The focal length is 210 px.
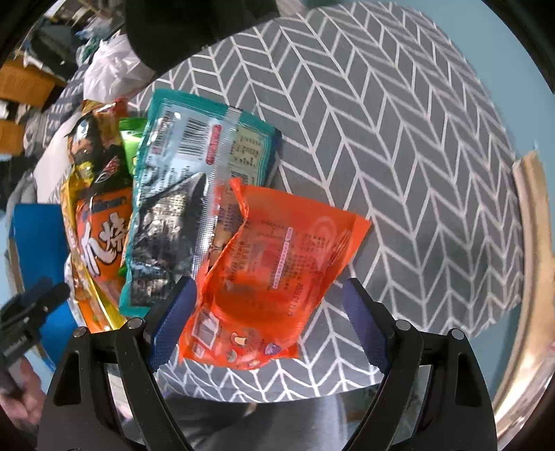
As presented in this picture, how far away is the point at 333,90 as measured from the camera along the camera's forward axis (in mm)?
154

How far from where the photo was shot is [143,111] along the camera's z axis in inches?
8.01

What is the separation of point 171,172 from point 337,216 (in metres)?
0.109

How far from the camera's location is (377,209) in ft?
0.493

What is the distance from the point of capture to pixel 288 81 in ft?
0.533

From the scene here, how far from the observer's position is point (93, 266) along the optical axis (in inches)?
5.18

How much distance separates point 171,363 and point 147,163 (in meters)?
0.231

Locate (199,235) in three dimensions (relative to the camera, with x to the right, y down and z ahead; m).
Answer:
(-0.043, 0.007, 0.132)

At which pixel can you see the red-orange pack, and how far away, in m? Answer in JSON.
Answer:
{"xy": [278, 278], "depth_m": 0.128}

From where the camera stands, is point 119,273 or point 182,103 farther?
point 119,273

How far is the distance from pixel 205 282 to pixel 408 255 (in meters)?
0.153

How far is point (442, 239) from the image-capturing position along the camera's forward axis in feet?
0.446

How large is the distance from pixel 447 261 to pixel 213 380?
0.265 metres

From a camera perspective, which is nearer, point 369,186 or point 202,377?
point 369,186

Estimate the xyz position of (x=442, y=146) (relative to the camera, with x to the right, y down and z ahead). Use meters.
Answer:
(0.153, -0.068, 0.132)

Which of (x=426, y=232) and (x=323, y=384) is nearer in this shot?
(x=426, y=232)

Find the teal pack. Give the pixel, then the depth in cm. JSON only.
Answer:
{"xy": [194, 187], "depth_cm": 12.6}

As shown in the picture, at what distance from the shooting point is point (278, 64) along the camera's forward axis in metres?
0.164

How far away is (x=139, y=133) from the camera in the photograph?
13.9 cm
